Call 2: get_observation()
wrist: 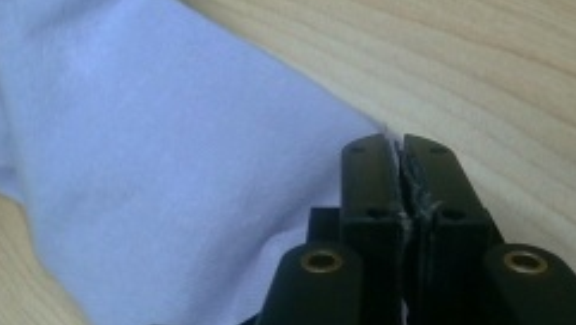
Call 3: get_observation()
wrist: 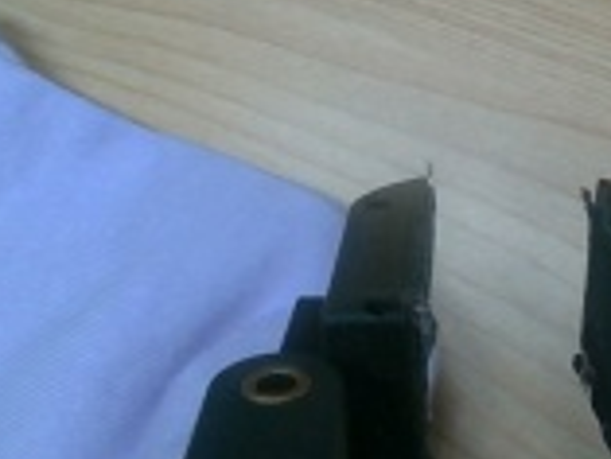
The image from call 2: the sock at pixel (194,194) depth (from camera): 11 cm
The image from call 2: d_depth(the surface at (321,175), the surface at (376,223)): 6 cm
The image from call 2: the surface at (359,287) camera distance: 7 cm
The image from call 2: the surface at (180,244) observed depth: 11 cm
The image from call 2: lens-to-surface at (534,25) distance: 16 cm
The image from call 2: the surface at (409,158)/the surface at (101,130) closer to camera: the surface at (409,158)
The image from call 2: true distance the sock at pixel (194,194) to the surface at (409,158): 5 cm
